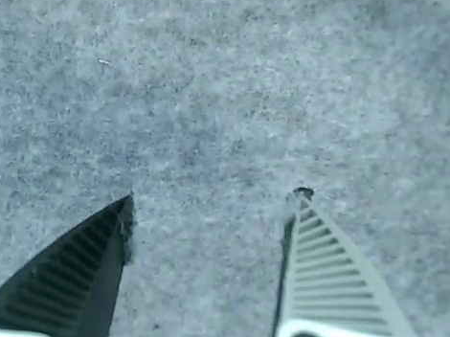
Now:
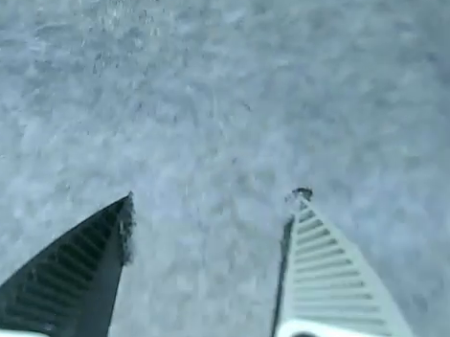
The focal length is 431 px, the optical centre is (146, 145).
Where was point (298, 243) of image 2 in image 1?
on the gripper
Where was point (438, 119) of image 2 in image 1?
hidden
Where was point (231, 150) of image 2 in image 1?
[152, 314]
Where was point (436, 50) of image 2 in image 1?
[374, 224]
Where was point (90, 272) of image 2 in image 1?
on the gripper
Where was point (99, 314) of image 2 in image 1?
on the gripper
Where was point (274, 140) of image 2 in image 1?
[201, 306]
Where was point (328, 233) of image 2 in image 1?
on the gripper
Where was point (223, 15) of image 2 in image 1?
[150, 165]
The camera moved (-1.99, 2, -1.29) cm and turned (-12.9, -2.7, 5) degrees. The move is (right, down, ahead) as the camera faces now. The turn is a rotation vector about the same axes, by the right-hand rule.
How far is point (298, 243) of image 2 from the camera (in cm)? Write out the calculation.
In image 1: it moves with the camera, so can't triangulate
Estimated depth ≈ 10.4 cm
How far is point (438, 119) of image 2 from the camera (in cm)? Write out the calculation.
In image 1: hidden, so can't triangulate
Estimated depth ≈ 15.4 cm
